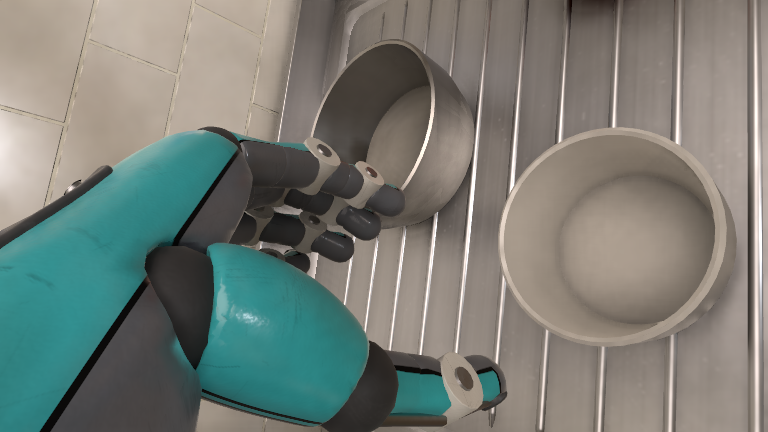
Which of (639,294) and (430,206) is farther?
(430,206)

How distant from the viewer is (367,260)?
558mm

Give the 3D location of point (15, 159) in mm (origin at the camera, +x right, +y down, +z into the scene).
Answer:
(-375, -57, 464)

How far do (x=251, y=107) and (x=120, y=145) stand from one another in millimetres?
179

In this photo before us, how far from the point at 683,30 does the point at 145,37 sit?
0.558 metres

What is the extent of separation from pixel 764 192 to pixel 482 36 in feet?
0.989

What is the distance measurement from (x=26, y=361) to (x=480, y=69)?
0.489 m

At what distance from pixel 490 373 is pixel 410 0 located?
593 mm

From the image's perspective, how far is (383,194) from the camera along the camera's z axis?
0.126 metres

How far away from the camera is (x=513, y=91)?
0.447 metres

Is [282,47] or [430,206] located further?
[282,47]

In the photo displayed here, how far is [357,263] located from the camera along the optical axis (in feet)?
1.872

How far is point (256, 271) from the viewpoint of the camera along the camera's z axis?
0.059 meters

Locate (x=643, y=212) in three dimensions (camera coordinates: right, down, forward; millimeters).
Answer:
(189, -3, 333)

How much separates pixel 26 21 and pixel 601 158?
0.571m

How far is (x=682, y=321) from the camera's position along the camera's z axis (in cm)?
25.1

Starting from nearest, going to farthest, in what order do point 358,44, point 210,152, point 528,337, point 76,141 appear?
point 210,152 → point 528,337 → point 76,141 → point 358,44

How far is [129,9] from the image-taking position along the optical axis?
1.771 ft

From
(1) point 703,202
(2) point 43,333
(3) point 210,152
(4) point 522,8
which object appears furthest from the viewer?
(4) point 522,8

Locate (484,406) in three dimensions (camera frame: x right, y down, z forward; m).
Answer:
(0.020, 0.039, 0.093)

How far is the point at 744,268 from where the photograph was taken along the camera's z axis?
0.950 feet

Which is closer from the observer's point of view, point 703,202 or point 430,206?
point 703,202

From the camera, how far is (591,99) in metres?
0.387
